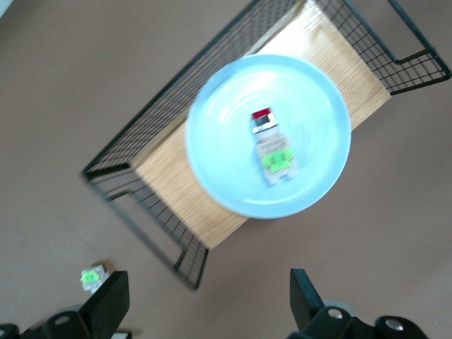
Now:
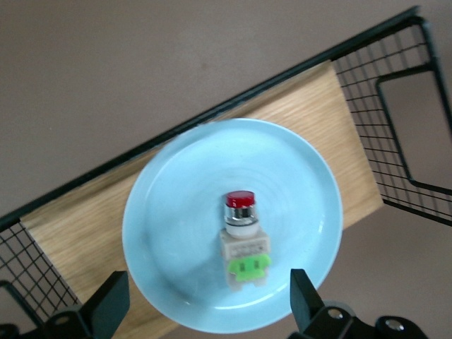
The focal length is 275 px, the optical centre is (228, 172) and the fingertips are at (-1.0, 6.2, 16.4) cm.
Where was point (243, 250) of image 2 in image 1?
[270, 147]
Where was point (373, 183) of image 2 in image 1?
[376, 80]
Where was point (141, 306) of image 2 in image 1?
[214, 211]
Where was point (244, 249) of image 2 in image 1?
[271, 147]
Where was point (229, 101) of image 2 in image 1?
[238, 47]
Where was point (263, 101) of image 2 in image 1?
[264, 41]
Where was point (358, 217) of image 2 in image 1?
[369, 112]
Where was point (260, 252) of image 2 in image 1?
[284, 147]
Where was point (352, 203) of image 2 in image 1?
[360, 101]
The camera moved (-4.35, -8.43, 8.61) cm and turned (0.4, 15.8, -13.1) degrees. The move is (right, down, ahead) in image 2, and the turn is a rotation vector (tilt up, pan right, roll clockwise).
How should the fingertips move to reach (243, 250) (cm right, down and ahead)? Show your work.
Match in image 1: (270, 147)
Lens distortion: small
Corrected for the turn = (270, 147) rotated by (-0.4, -15.8, 13.1) degrees = (199, 151)
Disparity in y = 151 - 250 = -99 px
Pixels from centre = 151 - 172 = -21 px
Depth = (focal length · move down - pixels from centre · move ahead) / disparity = (275 · (-8.43) - (-21) · 8.61) / (-99) = (-2318.25 - (-180.81)) / (-99) = -2137.44 / (-99) = 21.6 cm
Right of the camera = (x - centre x) · depth / focal length = (243 - 228) · 21.6 / 275 = 1.2 cm
Down from the camera = (y - centre y) · depth / focal length = (250 - 172) · 21.6 / 275 = 6.1 cm
From the fingertips = (right, down, depth) - fingertips = (1.2, 6.1, 21.6) - (-1.0, 6.2, 16.4) = (2.2, -0.1, 5.2) cm
Between the fingers? no
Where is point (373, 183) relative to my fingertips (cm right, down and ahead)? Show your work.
Match in image 1: (376, 80)
Lens distortion: small
Corrected for the turn = (376, 80) rotated by (-0.4, -15.8, 13.1) degrees = (304, 116)
Disparity in x = 304 - 373 = -69 px
Pixels from centre = 304 - 228 = 76 px
Depth = (focal length · move right - pixels from centre · move ahead) / disparity = (275 · (-4.35) - 76 · 8.61) / (-69) = (-1196.25 - 654.36) / (-69) = -1850.61 / (-69) = 26.8 cm
Right of the camera ≈ 14.4 cm
Down from the camera ≈ 1.1 cm
From the fingertips = (right, down, depth) - fingertips = (14.4, 1.1, 26.8) - (-1.0, 6.2, 16.4) = (15.4, -5.1, 10.4) cm
Between the fingers? no
